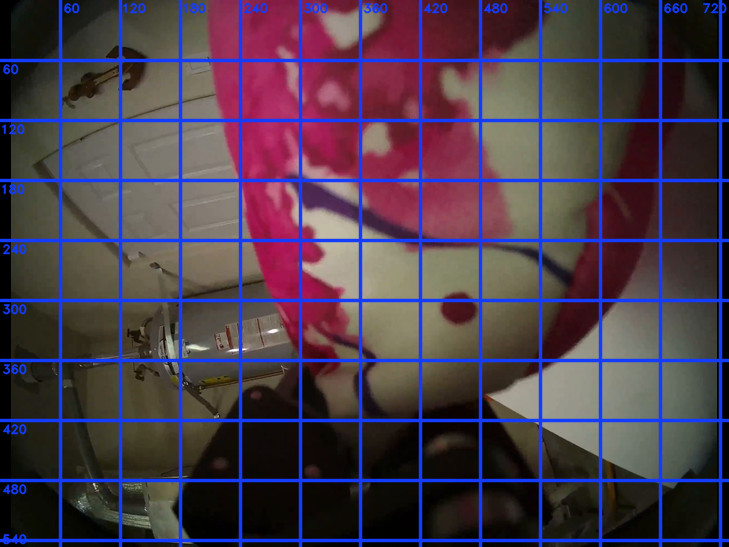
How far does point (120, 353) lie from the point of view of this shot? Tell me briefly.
About 5.2 ft.
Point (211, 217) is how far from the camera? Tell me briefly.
Roughly 4.4 ft.
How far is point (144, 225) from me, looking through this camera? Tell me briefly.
I'd say 4.0 ft.
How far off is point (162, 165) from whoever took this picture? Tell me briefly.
It's 3.3 ft away.
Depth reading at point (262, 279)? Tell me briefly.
Depth: 6.2 ft.
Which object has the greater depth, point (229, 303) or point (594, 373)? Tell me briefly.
Point (229, 303) lies farther out.
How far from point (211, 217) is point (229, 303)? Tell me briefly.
Estimated: 1.9 ft.
